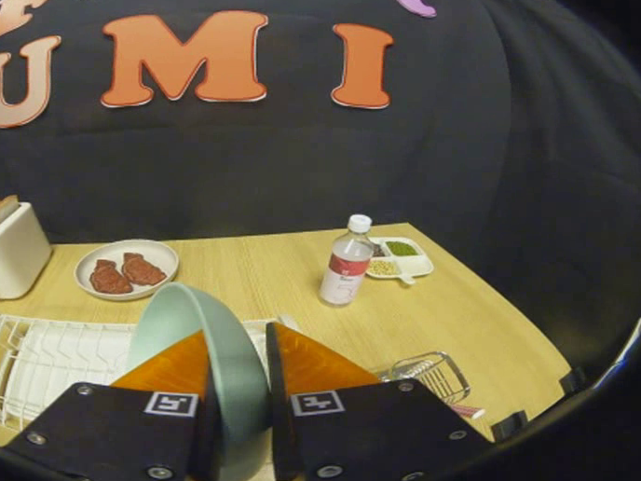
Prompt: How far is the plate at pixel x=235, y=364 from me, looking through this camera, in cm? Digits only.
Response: 9.9

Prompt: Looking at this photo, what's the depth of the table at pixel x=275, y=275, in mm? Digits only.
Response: 543

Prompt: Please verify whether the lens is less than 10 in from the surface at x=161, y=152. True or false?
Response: false

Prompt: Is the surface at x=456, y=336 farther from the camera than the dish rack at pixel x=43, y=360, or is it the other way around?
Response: surface at x=456, y=336

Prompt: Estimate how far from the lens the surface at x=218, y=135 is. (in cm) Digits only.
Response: 56.0

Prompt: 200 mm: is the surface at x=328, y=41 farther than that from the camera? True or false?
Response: true

